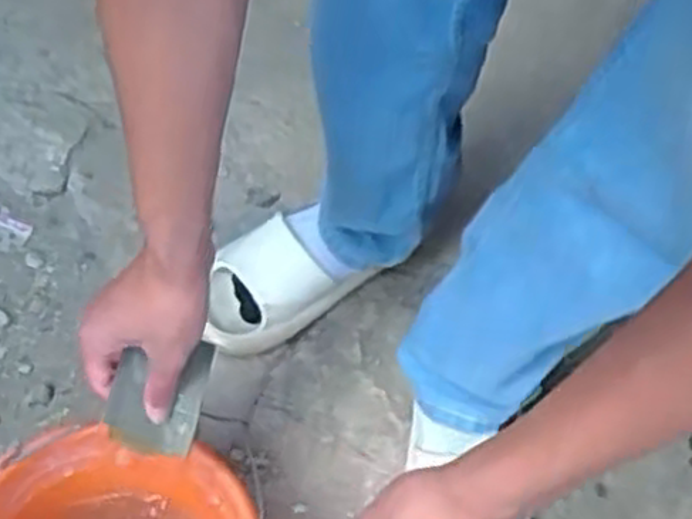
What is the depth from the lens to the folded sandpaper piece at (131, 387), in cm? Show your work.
Opposite edges: (140, 351), (140, 452)
True size across the view ~ 7.2 cm
Apparent size = 452 - 351 = 101 px
Focal length ~ 1000 px
Depth = focal length * true size / apparent size = 1000 * 7.2 / 101 = 71.3 cm
